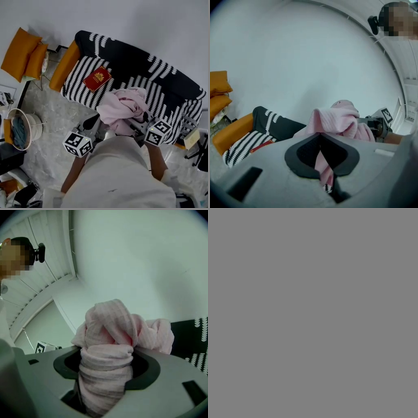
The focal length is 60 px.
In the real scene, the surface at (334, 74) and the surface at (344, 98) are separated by 13.9 inches, point to point.
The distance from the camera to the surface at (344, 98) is 30.8 inches.
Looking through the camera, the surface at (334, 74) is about 27.9 inches away.
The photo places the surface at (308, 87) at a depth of 27.9 inches.
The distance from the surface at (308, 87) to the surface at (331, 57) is 19.3 inches.
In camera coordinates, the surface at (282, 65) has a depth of 24.6 inches.
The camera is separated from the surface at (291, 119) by 30.1 inches.
